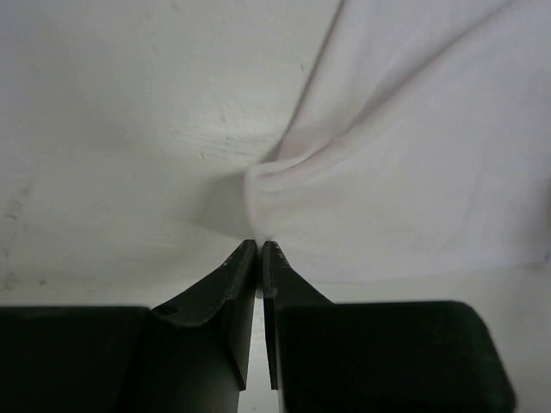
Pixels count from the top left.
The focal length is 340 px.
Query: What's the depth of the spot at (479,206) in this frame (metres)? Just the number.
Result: 0.291
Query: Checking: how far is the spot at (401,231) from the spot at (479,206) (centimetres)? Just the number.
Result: 9.3
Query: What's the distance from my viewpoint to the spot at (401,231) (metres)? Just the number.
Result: 0.254
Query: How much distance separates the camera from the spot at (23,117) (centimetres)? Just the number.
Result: 15.6
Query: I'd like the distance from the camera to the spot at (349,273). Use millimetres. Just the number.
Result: 238
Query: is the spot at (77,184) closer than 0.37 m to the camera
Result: yes
